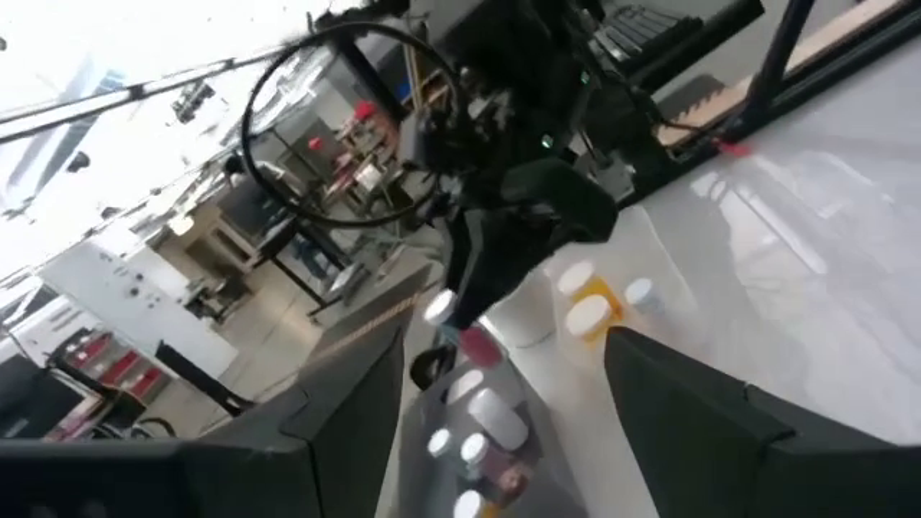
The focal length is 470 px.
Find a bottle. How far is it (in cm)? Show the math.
Pixel: (491, 410)
Opposite edges: (474, 395), (523, 444)
Size in the image = sqrt((523 - 474)^2 + (444 - 395)^2) = 69 px
Real size ≈ 7.1 cm
Distance from the camera = focal length * real size / size in the image = 470 * 7.1 / 69 = 48.4 cm
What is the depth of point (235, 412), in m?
4.150
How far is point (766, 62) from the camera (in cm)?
56.4
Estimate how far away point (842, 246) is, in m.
0.389
